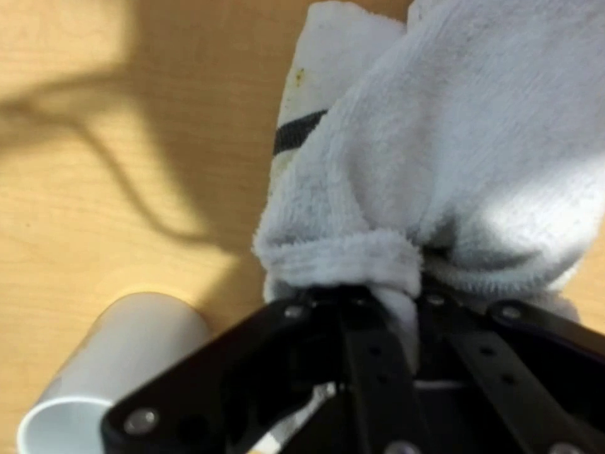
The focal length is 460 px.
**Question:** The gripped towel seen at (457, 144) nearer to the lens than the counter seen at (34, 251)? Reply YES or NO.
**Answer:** YES

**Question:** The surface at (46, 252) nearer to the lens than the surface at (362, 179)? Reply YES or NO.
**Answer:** NO

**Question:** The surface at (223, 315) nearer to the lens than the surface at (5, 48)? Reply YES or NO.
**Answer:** NO

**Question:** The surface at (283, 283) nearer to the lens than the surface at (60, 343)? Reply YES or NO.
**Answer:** YES

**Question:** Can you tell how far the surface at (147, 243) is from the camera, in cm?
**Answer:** 25.9

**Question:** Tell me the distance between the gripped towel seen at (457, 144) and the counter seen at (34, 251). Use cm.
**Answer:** 24.2

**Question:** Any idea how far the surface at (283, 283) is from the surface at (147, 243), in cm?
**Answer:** 15.0

